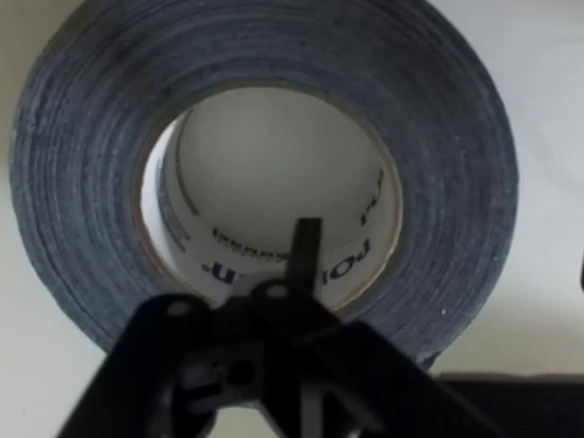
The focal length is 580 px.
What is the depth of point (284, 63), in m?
0.175
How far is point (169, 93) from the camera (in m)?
0.177
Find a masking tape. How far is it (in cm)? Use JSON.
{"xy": [451, 157], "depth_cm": 18.5}
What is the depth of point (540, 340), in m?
0.253
